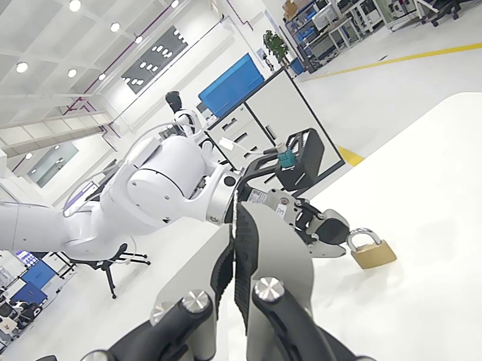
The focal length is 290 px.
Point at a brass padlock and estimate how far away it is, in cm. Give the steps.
Location: (371, 255)
Edge pixels: (354, 259), (380, 239)
Size in pixels = sqrt((380 - 354)^2 + (259 - 239)^2) = 33 px
True size ≈ 4.0 cm
Depth = focal length * true size / size in pixels = 290 * 4.0 / 33 = 35.2 cm
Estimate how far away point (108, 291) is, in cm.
385.3
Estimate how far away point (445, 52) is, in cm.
241.6
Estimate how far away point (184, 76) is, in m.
5.89
